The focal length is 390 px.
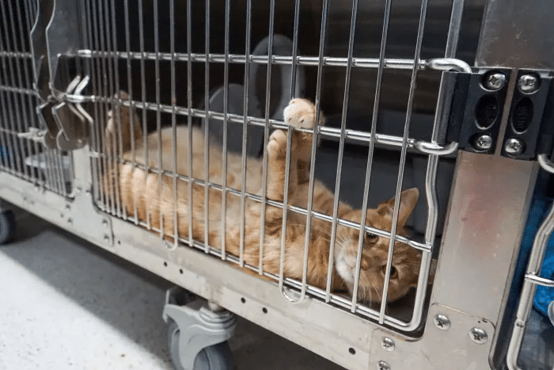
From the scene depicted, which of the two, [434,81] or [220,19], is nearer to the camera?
[434,81]

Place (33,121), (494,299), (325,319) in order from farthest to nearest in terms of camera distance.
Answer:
(33,121), (325,319), (494,299)

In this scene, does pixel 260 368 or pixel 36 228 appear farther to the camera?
pixel 36 228

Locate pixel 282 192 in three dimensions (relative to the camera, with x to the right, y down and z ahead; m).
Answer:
(0.01, 0.01, 0.70)

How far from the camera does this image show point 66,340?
1002 mm

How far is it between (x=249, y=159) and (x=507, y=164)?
690 millimetres

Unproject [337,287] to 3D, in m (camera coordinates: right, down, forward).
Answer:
(0.11, 0.19, 0.72)

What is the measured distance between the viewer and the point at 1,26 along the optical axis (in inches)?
45.3

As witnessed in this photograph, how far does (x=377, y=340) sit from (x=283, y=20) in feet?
2.36

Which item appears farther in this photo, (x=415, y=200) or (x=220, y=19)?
(x=220, y=19)

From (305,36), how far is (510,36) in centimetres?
58

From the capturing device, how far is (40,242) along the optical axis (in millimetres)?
1578

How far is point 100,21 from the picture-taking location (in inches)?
32.8

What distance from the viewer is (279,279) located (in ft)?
2.20

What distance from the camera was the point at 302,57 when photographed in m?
0.57

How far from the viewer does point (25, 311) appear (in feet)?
3.63

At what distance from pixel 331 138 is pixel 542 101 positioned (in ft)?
1.97

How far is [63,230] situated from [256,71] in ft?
3.95

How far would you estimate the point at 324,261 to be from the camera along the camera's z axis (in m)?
0.72

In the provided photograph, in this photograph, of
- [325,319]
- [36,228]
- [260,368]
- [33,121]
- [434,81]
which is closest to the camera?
[325,319]

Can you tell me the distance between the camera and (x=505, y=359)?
48 cm

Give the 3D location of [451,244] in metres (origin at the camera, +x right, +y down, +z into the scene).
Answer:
(0.22, 0.07, 0.48)

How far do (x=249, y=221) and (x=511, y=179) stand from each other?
1.52 ft
